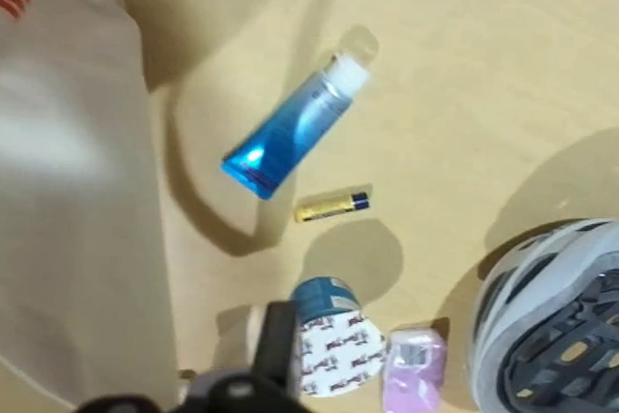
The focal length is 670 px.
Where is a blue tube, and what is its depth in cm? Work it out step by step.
Position in the image: (293, 129)
Edge pixels: (243, 183), (351, 58)
Apparent size = sqrt((351 - 243)^2 + (183 - 58)^2) = 165 px
True size: about 14.2 cm
Distance from the camera = focal length * true size / apparent size = 670 * 14.2 / 165 = 57.7 cm
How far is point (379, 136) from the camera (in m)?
0.597
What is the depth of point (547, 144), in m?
0.632
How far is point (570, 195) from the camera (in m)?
0.667
